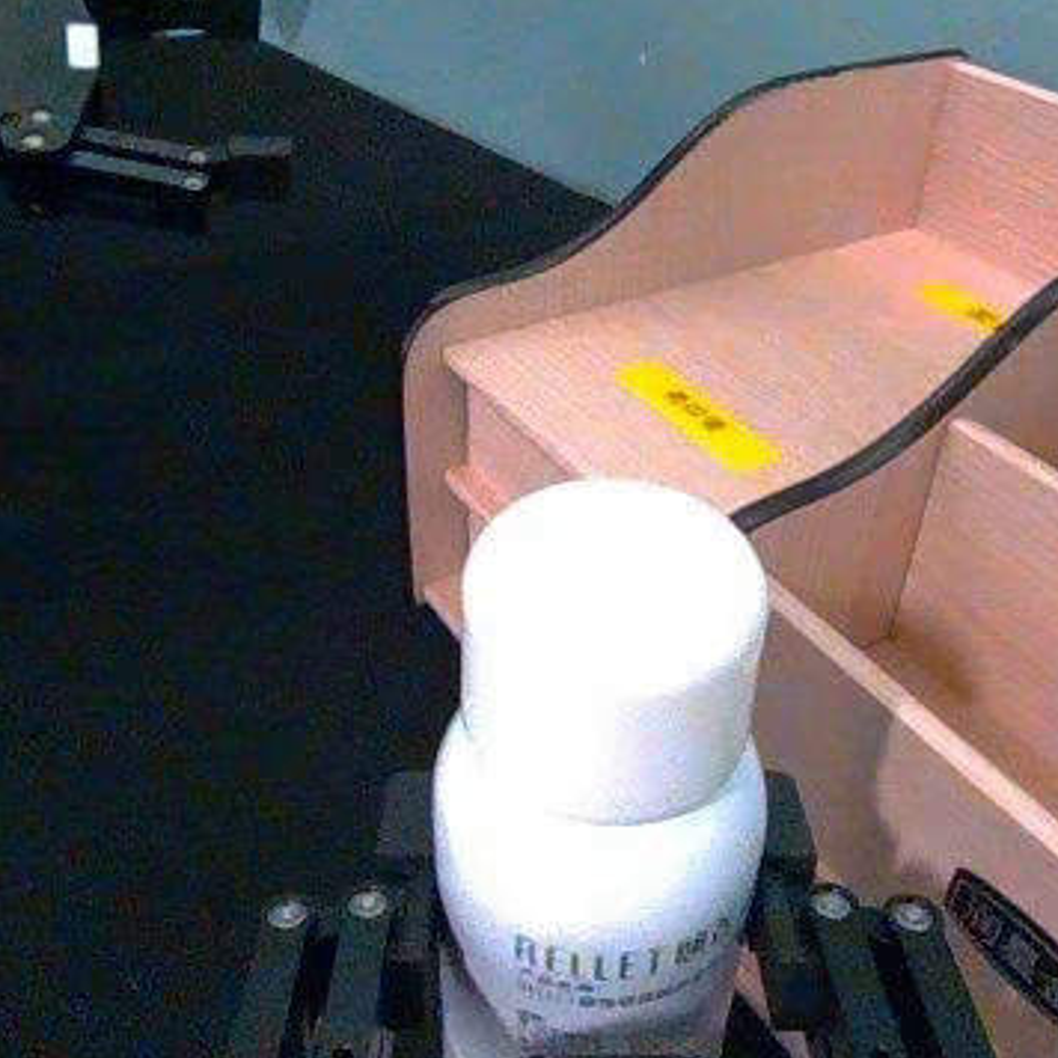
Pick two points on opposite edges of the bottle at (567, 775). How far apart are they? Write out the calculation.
Physical size ≈ 3.9 cm
Opposite edges: (435, 775), (762, 775)
Size in the image = 762 - 435 = 327 px
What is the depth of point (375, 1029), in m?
0.122
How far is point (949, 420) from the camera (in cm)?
23.7
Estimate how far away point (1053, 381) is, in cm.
25.3
